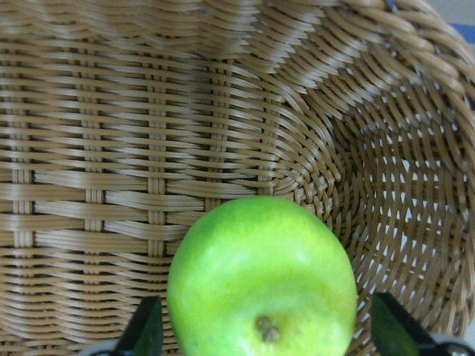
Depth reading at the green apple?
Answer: Around 5.4 inches.
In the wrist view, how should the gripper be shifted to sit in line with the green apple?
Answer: Slide 0.1 inches to the left and 0.8 inches up.
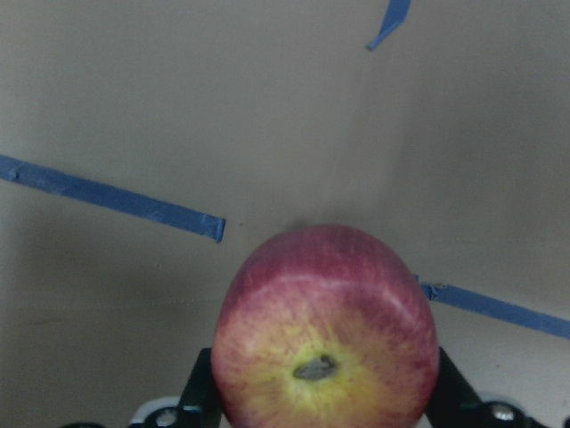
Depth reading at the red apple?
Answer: Around 4.8 inches.
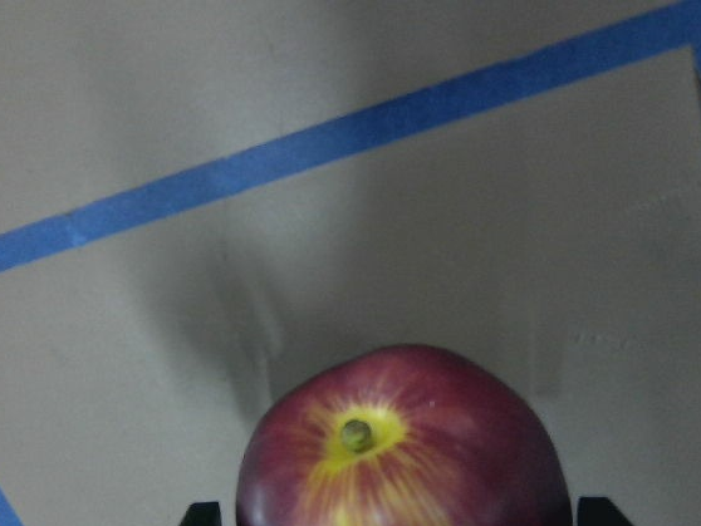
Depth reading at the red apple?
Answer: Around 4.9 inches.
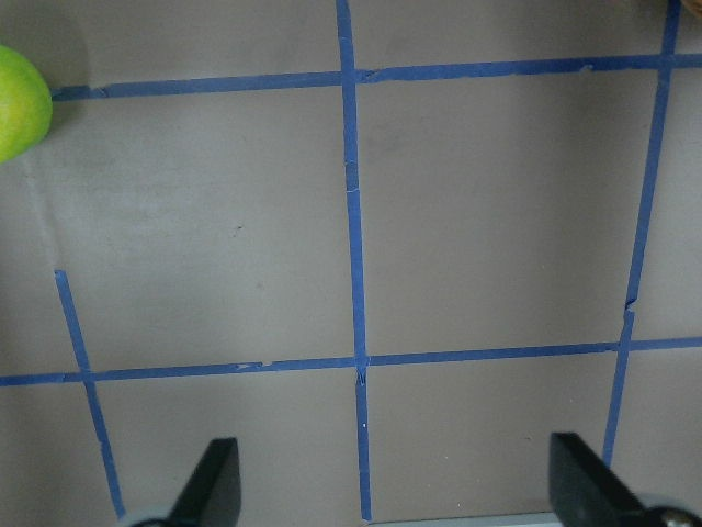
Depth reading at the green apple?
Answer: Around 12.8 inches.
